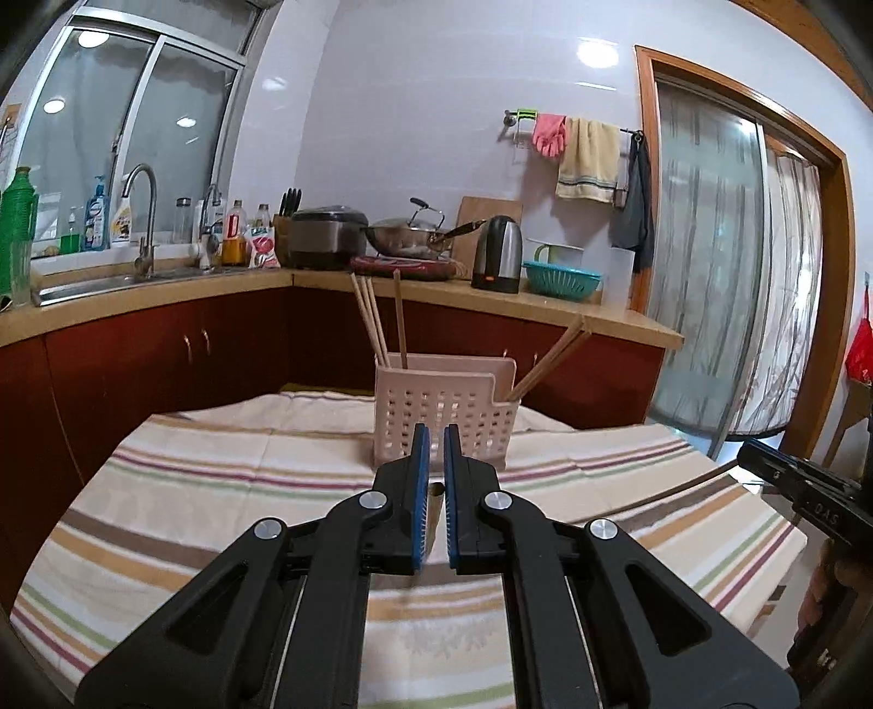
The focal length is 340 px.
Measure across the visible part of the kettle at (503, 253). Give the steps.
Actual span: about 13.4 cm
Edge pixels: (476, 250), (521, 256)
Span in pixels = sqrt((521 - 476)^2 + (256 - 250)^2) = 45 px
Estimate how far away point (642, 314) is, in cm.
105.7
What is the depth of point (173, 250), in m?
0.96
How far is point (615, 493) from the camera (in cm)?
39.0
